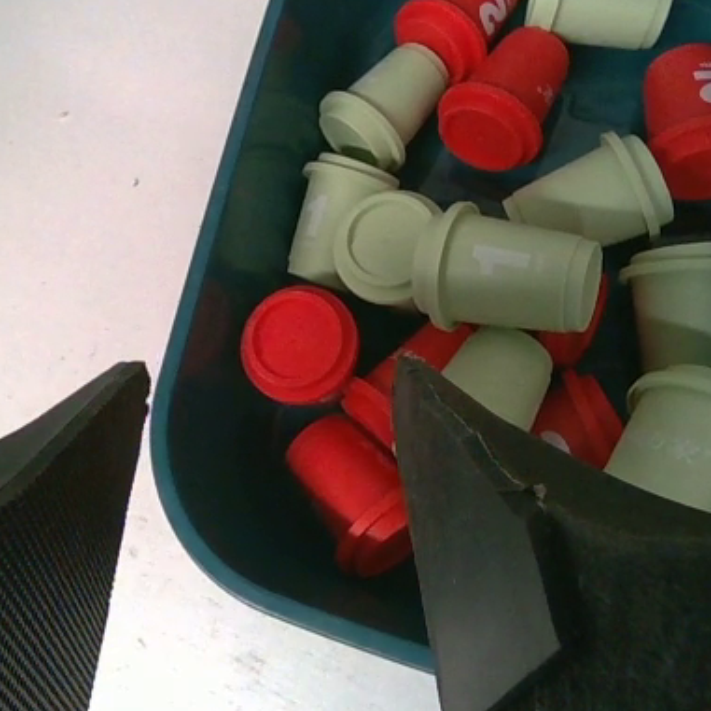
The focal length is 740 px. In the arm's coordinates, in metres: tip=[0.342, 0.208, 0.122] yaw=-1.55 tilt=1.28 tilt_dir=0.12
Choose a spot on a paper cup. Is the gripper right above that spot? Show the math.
Paper cup: pixel (700, 439)
Going straight down, the gripper lands at: (341, 452)
Offset right in the image ≈ 0.093 m
Offset up in the image ≈ -0.007 m
Image right, in the arm's axes = (cos(yaw), sin(yaw)) = (cos(-1.55), sin(-1.55)) = (0.021, -1.000)
Image up, in the arm's axes = (-sin(yaw), cos(yaw)) = (1.000, 0.021)
Move = offset right × image right + offset up × image up = 0.093 × (0.021, -1.000) + (-0.007) × (1.000, 0.021) = (-0.005, -0.093) m
New position = tip + move = (0.342, 0.208) + (-0.005, -0.093) = (0.337, 0.115) m
Length of the move = √((-0.005)² + (-0.093)²) = 0.093 m
Lined up (within 0.02 m)? 0.093 ≥ 0.02, so no
